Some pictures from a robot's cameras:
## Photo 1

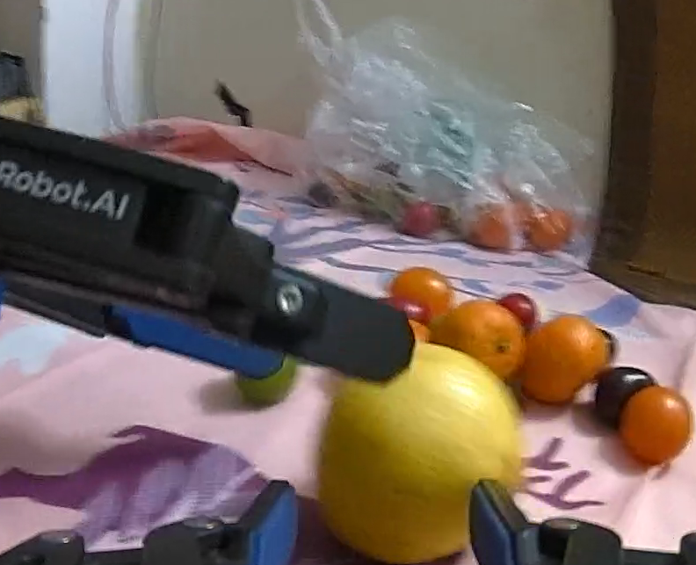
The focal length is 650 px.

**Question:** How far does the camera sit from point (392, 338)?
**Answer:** Approximately 0.135 m.

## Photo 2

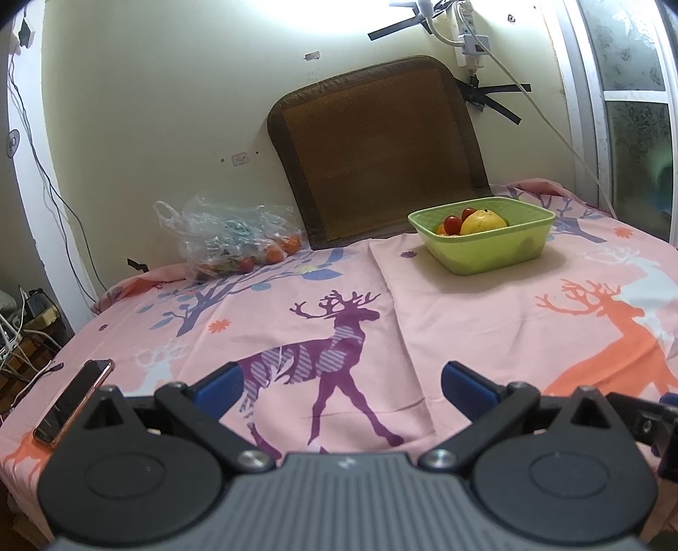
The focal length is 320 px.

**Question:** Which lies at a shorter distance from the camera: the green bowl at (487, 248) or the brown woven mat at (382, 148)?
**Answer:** The green bowl is nearer.

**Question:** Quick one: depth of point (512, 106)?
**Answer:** Close to 0.524 m.

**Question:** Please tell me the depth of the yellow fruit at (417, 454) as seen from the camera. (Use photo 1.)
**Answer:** About 0.159 m.

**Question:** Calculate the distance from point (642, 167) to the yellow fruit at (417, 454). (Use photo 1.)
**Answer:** Just about 0.393 m.

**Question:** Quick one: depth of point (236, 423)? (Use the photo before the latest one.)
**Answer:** Its depth is about 0.252 m.

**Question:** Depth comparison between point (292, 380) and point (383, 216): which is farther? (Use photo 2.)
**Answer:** Point (383, 216) sits farther back.

